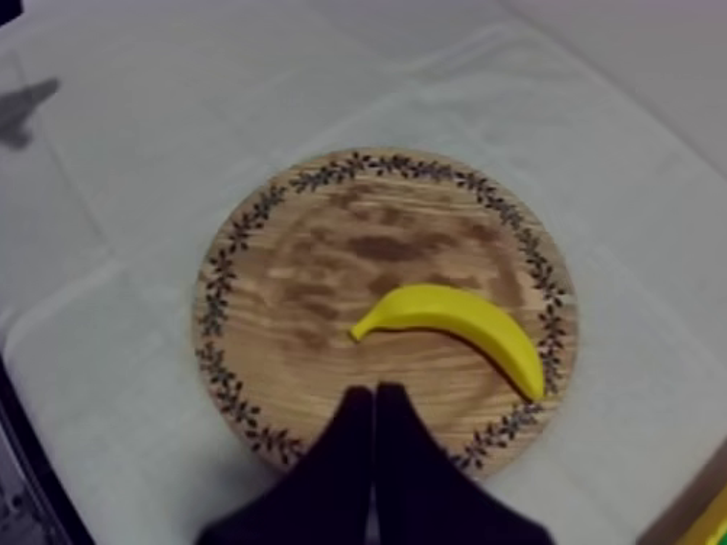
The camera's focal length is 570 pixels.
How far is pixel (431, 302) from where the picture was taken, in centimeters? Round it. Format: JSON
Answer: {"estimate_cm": 41}
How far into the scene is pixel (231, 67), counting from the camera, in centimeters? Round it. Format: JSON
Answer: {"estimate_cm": 56}
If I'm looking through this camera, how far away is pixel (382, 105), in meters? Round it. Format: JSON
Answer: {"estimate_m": 0.54}
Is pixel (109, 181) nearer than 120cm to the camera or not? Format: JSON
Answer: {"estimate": true}
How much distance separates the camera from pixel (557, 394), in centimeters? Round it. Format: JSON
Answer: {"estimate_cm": 40}
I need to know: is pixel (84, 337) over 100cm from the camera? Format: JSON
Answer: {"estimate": false}
